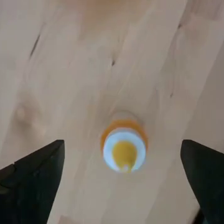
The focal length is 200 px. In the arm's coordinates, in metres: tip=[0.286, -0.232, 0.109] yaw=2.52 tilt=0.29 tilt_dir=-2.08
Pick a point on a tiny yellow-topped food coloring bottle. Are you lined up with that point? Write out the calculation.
Tiny yellow-topped food coloring bottle: pixel (125, 149)
Where the gripper would land: (114, 140)
Offset right in the image ≈ 0.007 m
Offset up in the image ≈ -0.005 m
Image right, in the arm's axes = (cos(yaw), sin(yaw)) = (cos(2.52), sin(2.52)) = (-0.813, 0.582)
Image up, in the arm's axes = (-sin(yaw), cos(yaw)) = (-0.582, -0.813)
Move = offset right * image right + offset up * image up = 0.007 * (-0.813, 0.582) + (-0.005) * (-0.582, -0.813) = (-0.003, 0.008) m
Target = tip + move = (0.286, -0.232) + (-0.003, 0.008) = (0.283, -0.224) m
Distance to move = sqrt((-0.003)^2 + 0.008^2) = 0.009 m
Lined up (within 0.02 m)? 0.009 < 0.02, so yes
